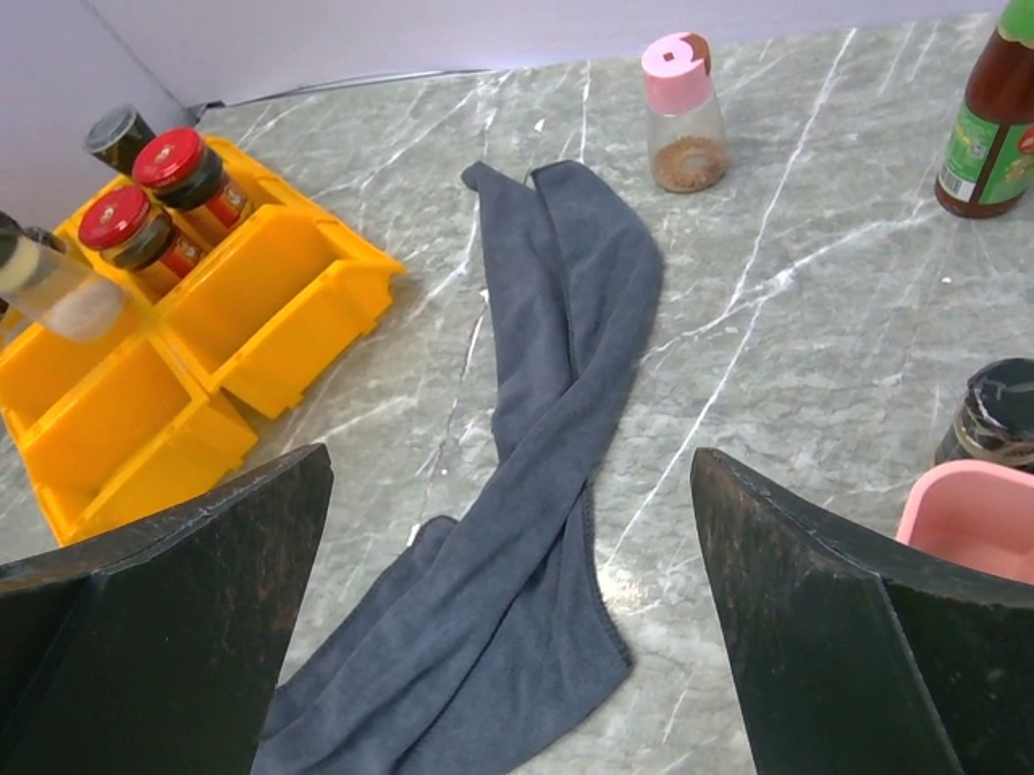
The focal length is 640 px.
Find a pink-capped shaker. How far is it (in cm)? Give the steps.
Position in the image: (687, 149)
Endpoints: (672, 34), (692, 189)
Apparent span = sqrt((692 - 672)^2 + (189 - 34)^2) = 156 px
Real span ≈ 11.5 cm
Distance from the camera = focal length * real span / apparent span = 640 * 11.5 / 156 = 47.2 cm
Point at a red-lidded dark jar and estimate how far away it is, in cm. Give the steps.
Position in the image: (181, 170)
Endpoints: (170, 207), (220, 157)
Apparent span = sqrt((220 - 170)^2 + (207 - 157)^2) = 71 px
Real span ≈ 6.1 cm
Distance from the camera = focal length * real span / apparent span = 640 * 6.1 / 71 = 55.0 cm
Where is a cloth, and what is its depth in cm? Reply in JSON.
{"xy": [482, 646], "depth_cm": 38.8}
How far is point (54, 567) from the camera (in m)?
0.077
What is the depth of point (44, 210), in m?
0.719
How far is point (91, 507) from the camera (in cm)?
45.4
